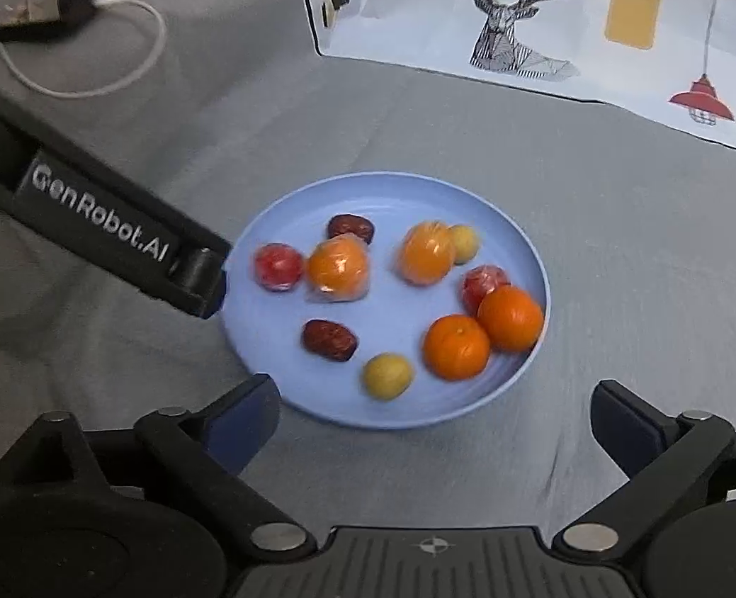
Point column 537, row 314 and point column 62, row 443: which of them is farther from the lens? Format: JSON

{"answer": "point column 537, row 314"}

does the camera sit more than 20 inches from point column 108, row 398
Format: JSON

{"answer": false}

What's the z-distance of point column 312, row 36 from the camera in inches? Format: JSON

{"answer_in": 21.2}

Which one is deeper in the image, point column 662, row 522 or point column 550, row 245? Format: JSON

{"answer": "point column 550, row 245"}

